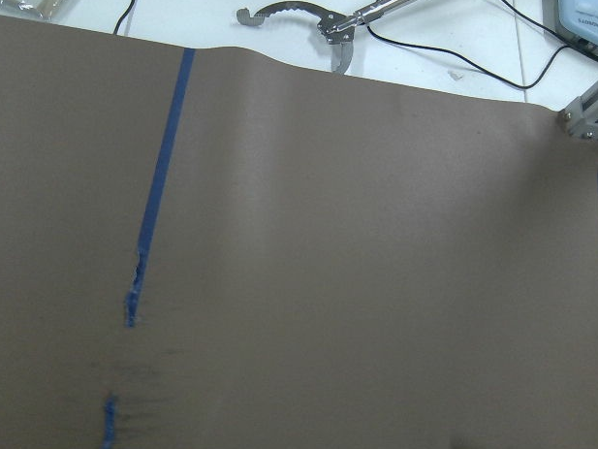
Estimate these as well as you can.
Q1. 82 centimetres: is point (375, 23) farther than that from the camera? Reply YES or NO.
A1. NO

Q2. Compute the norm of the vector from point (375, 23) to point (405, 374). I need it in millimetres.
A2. Around 468 millimetres

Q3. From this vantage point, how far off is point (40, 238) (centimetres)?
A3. Around 33.9 centimetres

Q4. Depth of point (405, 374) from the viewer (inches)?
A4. Around 13.2 inches

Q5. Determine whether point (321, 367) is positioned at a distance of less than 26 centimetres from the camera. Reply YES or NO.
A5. NO

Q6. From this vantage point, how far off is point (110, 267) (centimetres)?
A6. Around 33.7 centimetres

